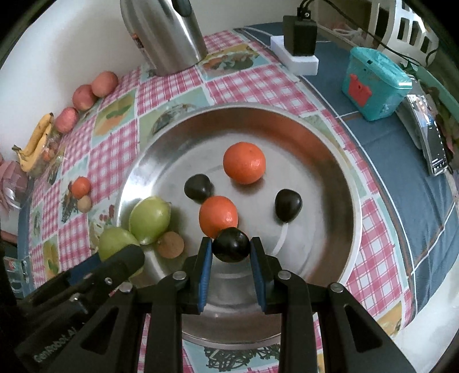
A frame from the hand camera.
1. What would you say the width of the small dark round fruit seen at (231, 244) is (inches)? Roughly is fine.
1 inch
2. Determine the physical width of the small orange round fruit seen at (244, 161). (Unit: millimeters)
39 millimeters
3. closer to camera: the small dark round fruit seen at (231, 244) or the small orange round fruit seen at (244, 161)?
The small dark round fruit
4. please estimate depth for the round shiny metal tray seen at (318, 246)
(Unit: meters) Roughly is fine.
0.14 meters
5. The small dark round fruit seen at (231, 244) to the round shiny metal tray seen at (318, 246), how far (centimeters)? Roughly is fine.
8 centimeters
